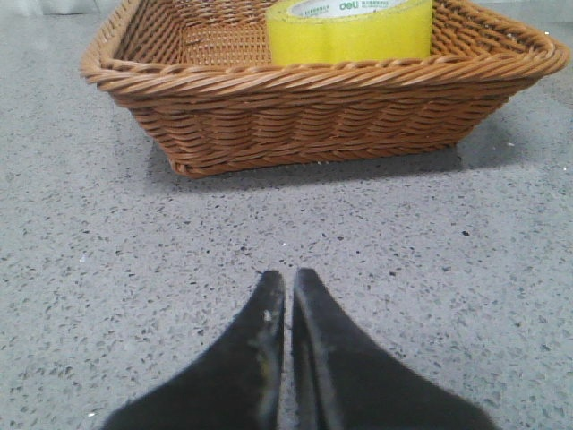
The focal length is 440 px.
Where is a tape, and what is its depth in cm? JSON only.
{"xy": [351, 31], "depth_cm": 25.9}
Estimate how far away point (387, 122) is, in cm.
22.9
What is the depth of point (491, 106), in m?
0.231
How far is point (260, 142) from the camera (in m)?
0.227
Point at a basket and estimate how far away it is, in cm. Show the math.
Pixel: (313, 107)
Opposite edges: (98, 88), (524, 88)
Span in the image = 524 - 98 = 426 px
Actual span ≈ 19.7 cm
Depth = focal length * actual span / span in the image = 440 * 19.7 / 426 = 20.3 cm
